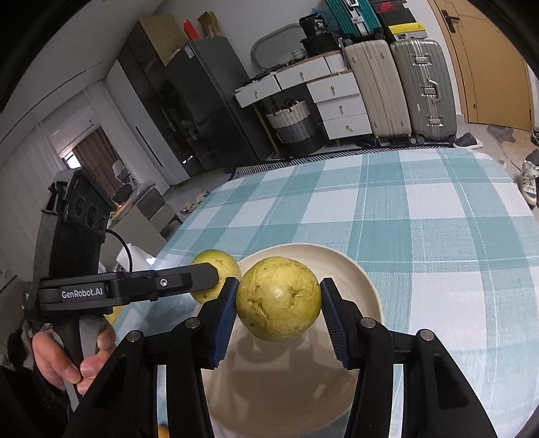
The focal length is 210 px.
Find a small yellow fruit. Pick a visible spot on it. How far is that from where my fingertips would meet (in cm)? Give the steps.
Where the fingertips would meet: pixel (281, 290), depth ≈ 12.9 cm
Small yellow fruit: pixel (279, 294), depth ≈ 9.7 cm
Ahead = object depth - fingertip depth = 9.7 - 12.9 = -3.2 cm
Right of the fingertips ≈ -0.1 cm
Down from the fingertips ≈ -0.7 cm
Distance = sqrt(ahead^2 + right^2 + down^2) = sqrt((-3.2)^2 + (-0.1)^2 + (-0.7)^2) = 3.3 cm
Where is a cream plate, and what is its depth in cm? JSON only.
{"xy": [289, 388], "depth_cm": 13.0}
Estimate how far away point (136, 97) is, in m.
1.744
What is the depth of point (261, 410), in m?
0.122
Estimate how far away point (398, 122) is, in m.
1.028
